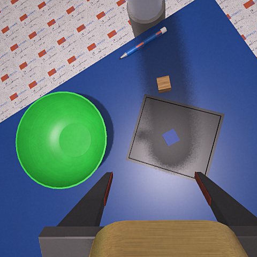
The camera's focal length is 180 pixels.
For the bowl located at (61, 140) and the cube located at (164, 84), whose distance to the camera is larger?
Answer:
bowl
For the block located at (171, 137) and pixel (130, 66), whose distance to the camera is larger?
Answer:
pixel (130, 66)
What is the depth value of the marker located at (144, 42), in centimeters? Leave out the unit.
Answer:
41.6
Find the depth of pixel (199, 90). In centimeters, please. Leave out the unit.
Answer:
39.3
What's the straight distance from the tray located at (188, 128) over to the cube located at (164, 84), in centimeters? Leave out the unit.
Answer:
11.0
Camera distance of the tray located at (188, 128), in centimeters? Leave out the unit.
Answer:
38.7
